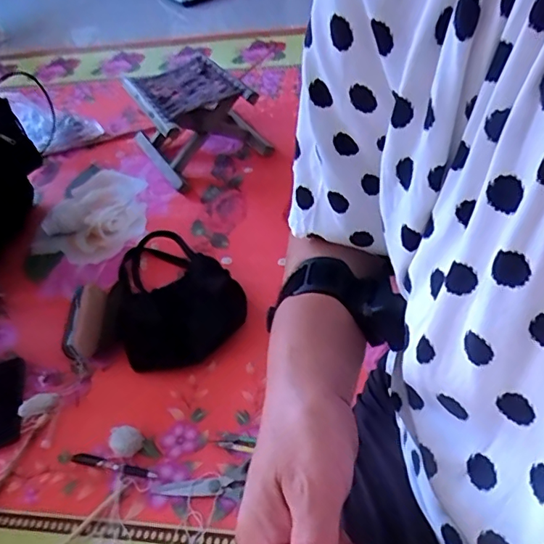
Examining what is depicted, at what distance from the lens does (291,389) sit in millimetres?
279

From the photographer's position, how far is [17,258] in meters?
1.067

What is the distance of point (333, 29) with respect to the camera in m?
0.273

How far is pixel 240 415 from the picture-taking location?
0.800m

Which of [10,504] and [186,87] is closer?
[10,504]

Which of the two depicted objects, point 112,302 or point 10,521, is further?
point 112,302

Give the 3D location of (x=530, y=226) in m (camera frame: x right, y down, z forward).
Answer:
(0.096, -0.017, 0.195)

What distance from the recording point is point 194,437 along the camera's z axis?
78.0 cm

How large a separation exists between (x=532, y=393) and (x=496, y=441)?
0.116 ft

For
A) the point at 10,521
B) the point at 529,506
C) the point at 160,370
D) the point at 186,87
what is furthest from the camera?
the point at 186,87

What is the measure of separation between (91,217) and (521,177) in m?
1.059

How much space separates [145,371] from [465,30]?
0.757 metres

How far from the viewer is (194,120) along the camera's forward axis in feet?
3.663

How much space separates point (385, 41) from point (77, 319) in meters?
0.754

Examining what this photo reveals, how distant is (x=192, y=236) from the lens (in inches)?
41.64

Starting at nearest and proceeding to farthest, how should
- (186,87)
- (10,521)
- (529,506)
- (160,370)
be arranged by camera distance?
(529,506) < (10,521) < (160,370) < (186,87)

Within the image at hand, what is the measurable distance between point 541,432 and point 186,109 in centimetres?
102.6

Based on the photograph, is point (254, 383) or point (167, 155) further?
point (167, 155)

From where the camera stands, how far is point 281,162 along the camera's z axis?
125.8cm

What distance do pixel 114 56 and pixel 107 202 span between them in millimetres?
720

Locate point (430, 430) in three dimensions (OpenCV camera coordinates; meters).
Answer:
(0.083, 0.083, 0.276)

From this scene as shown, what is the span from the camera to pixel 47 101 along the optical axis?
1.395 m

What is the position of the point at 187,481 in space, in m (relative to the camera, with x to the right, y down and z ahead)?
(-0.117, 0.290, 0.728)
